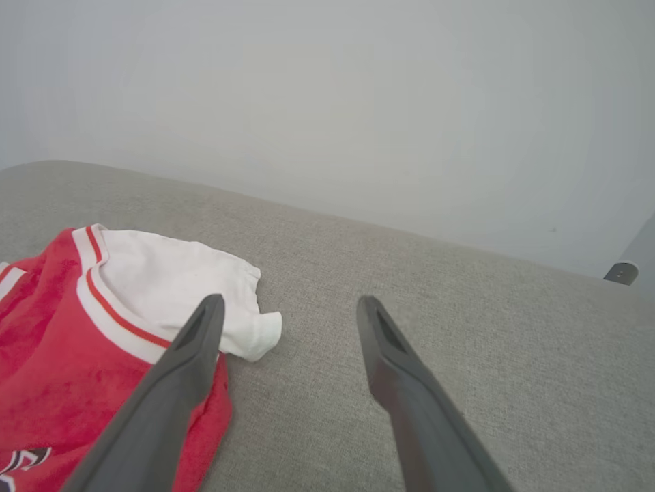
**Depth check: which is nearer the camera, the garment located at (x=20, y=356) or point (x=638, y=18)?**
the garment located at (x=20, y=356)

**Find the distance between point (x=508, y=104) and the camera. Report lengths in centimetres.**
46.0 centimetres

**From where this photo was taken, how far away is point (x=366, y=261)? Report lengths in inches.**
12.9 inches

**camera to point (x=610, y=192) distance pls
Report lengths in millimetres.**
480 millimetres

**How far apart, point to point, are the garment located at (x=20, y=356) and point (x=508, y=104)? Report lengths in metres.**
0.550 metres

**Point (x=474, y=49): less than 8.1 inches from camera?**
no

